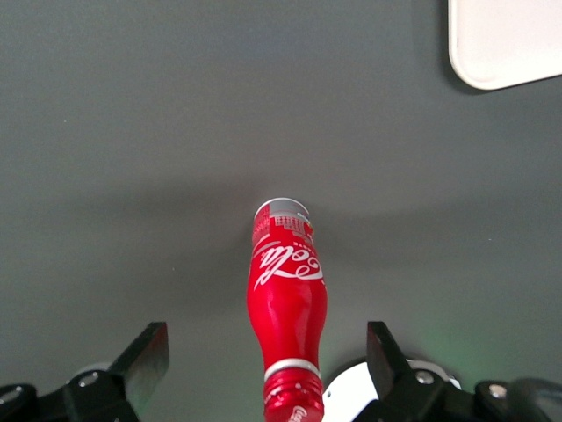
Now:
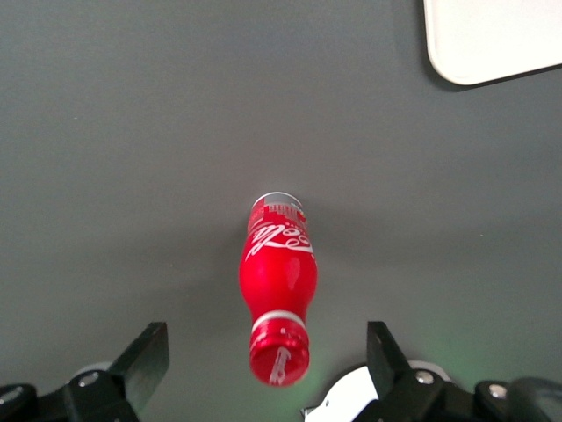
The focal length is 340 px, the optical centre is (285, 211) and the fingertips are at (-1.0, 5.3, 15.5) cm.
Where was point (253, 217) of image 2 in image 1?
[258, 229]
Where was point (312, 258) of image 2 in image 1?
[322, 284]
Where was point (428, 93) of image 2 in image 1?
[445, 96]
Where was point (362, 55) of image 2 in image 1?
[376, 55]
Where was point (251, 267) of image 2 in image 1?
[260, 300]
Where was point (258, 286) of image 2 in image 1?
[269, 325]
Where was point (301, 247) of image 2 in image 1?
[311, 275]
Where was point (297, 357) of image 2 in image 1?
[312, 411]
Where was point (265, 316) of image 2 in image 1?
[278, 365]
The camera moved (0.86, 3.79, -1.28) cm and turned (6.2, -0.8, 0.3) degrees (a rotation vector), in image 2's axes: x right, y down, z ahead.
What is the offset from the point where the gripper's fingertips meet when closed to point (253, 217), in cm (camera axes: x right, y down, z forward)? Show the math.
Same point in image 1: (258, 229)
Lens distortion: small
With the camera's turn undone = (258, 229) rotated by (-6.2, 0.8, -0.3) degrees = (263, 266)
Parallax in y = 266 − 217 = 49 px
Pixels from centre = 266 − 211 = 55 px
Depth = (focal length × move down − pixels from centre × move ahead) ÷ parallax = (340 × 3.79 − 55 × (-1.28)) ÷ 49 = (1288.6 − (-70.4)) ÷ 49 = 1359 ÷ 49 = 27.7 cm
Right of the camera = (x − centre x) × depth ÷ focal length = (253 − 285) × 27.7 ÷ 340 = -2.6 cm
Down from the camera = (y − centre y) × depth ÷ focal length = (217 − 211) × 27.7 ÷ 340 = 0.5 cm
From the fingertips = (right, down, depth) − fingertips = (-2.6, 0.5, 27.7) − (-1.0, 5.3, 15.5) = (-1.6, -4.8, 12.2) cm
If I closed now, would that point be between the fingertips? no
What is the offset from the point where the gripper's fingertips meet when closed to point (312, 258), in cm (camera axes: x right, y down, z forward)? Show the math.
Same point in image 1: (322, 284)
Lens distortion: small
With the camera's turn undone = (322, 284) rotated by (-6.2, 0.8, -0.3) degrees = (328, 324)
Parallax in y = 324 − 258 = 66 px
Pixels from centre = 324 − 211 = 113 px
Depth = (focal length × move down − pixels from centre × move ahead) ÷ parallax = (340 × 3.79 − 113 × (-1.28)) ÷ 66 = (1288.6 − (-144.64)) ÷ 66 = 1433.24 ÷ 66 = 21.7 cm
Right of the camera = (x − centre x) × depth ÷ focal length = (312 − 285) × 21.7 ÷ 340 = 1.7 cm
Down from the camera = (y − centre y) × depth ÷ focal length = (258 − 211) × 21.7 ÷ 340 = 3.0 cm
From the fingertips = (right, down, depth) − fingertips = (1.7, 3.0, 21.7) − (-1.0, 5.3, 15.5) = (2.7, -2.3, 6.2) cm
If I closed now, would that point be between the fingertips? no
